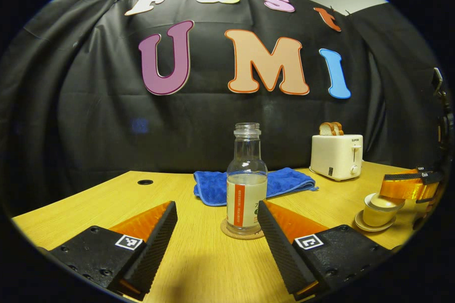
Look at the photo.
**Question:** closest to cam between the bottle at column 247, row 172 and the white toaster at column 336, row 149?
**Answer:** bottle

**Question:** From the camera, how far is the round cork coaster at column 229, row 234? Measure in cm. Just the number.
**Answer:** 19.7

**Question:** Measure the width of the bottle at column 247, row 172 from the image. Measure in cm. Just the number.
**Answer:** 5.2

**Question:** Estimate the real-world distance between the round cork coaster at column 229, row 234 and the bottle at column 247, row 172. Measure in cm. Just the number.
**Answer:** 12.0

